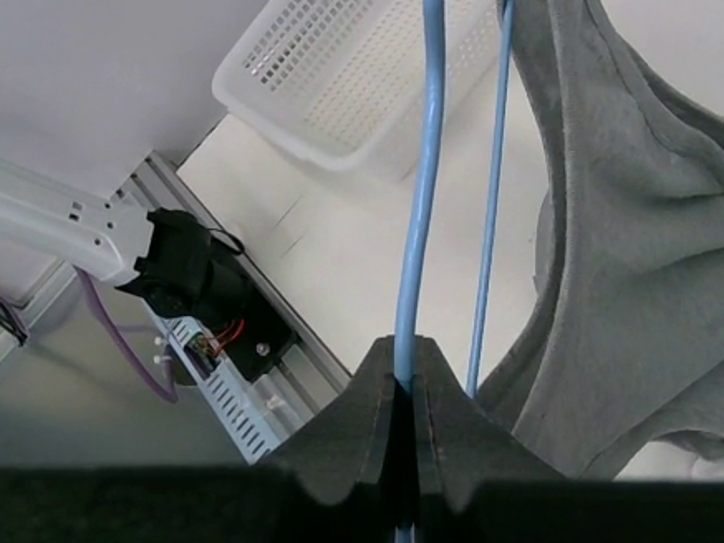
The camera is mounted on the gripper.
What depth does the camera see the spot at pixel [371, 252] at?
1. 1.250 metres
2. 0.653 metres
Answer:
2. 0.653 metres
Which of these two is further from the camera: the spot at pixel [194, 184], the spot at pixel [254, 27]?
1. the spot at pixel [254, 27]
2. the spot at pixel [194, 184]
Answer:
2. the spot at pixel [194, 184]
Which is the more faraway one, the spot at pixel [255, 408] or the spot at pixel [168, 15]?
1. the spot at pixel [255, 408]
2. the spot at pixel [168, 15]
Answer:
2. the spot at pixel [168, 15]
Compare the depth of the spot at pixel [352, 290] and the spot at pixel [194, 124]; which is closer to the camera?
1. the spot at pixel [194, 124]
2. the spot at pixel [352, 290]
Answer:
2. the spot at pixel [352, 290]
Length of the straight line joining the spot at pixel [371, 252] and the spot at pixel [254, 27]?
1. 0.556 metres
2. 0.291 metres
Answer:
2. 0.291 metres
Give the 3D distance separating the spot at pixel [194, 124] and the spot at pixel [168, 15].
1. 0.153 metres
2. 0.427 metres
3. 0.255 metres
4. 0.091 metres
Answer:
1. 0.153 metres
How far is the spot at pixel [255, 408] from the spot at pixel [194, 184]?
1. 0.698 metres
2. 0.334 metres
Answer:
2. 0.334 metres
